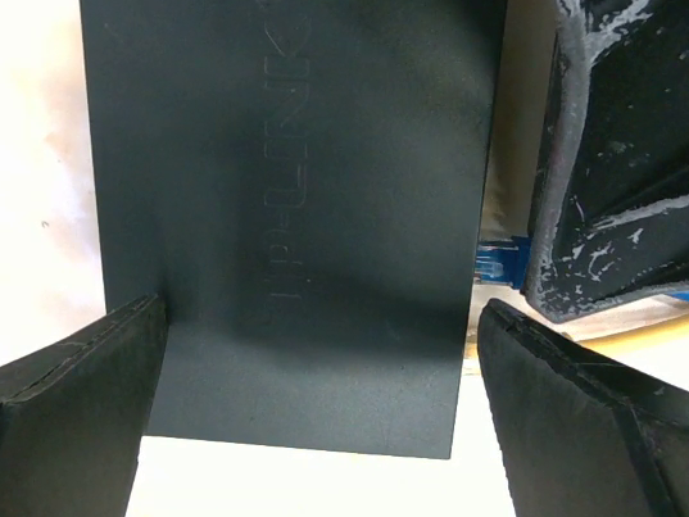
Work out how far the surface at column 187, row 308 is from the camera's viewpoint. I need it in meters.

It's roughly 0.150m from the lens.

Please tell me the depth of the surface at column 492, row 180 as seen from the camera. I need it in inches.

Its depth is about 6.3in.

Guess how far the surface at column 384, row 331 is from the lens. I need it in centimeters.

Maybe 15.0cm.

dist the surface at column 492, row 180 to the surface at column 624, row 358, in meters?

Roughly 0.073m.

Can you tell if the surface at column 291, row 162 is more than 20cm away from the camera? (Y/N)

N

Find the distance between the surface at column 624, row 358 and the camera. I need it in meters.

I'd estimate 0.179m.

